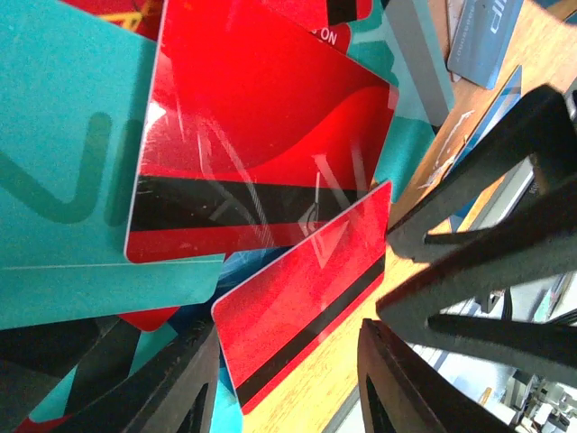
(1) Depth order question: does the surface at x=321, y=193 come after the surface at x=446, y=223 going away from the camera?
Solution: no
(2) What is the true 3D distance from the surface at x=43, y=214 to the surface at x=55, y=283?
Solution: ~0.5 inches
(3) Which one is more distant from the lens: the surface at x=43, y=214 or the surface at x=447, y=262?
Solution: the surface at x=447, y=262
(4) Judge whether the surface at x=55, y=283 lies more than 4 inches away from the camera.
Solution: no
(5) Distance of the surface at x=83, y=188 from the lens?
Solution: ~2.4 inches
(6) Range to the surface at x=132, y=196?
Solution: ~2.6 inches
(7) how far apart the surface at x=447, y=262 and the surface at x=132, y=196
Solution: ~3.1 inches
